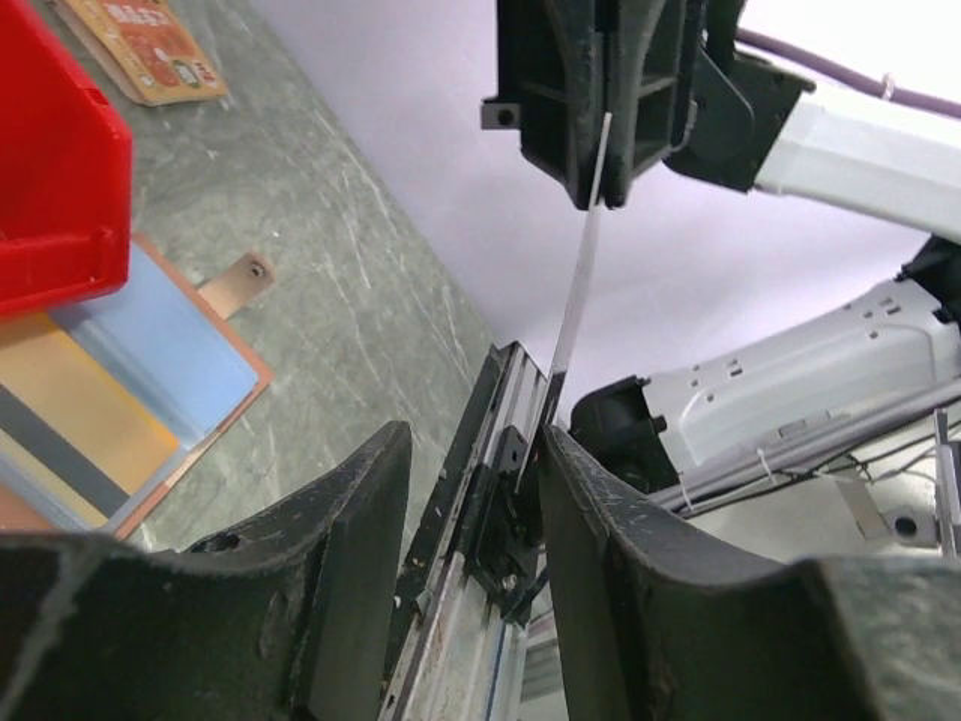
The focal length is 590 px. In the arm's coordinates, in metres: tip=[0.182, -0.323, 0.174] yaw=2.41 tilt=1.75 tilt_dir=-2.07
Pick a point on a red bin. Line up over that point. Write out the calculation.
Red bin: pixel (65, 141)
Spot straight below the gripper: (140, 644)
Gap right in the picture ~ -0.138 m
Gap up in the picture ~ 0.119 m
Picture right, in the arm's axes = (cos(yaw), sin(yaw)) = (cos(2.41), sin(2.41)) = (-0.744, 0.668)
Picture up, in the arm's axes = (-sin(yaw), cos(yaw)) = (-0.668, -0.744)
Move = gap right * picture right + gap up * picture up = -0.138 * (-0.744, 0.668) + 0.119 * (-0.668, -0.744) = (0.023, -0.181) m
Goal = tip + move = (0.182, -0.323) + (0.023, -0.181) = (0.205, -0.504) m
Distance to move = sqrt(0.023**2 + (-0.181)**2) = 0.182 m
Lined up before the move (within 0.02 m)? 0.182 >= 0.02, so no
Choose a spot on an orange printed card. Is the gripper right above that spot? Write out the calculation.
Orange printed card: pixel (144, 48)
Spot straight below the gripper: (140, 644)
Gap right in the picture ~ -0.189 m
Gap up in the picture ~ 0.313 m
Picture right, in the arm's axes = (cos(yaw), sin(yaw)) = (cos(2.41), sin(2.41)) = (-0.744, 0.668)
Picture up, in the arm's axes = (-sin(yaw), cos(yaw)) = (-0.668, -0.744)
Move = gap right * picture right + gap up * picture up = -0.189 * (-0.744, 0.668) + 0.313 * (-0.668, -0.744) = (-0.068, -0.359) m
Goal = tip + move = (0.182, -0.323) + (-0.068, -0.359) = (0.114, -0.682) m
Distance to move = sqrt((-0.068)**2 + (-0.359)**2) = 0.365 m
Lined up (within 0.02 m)? 0.365 >= 0.02, so no
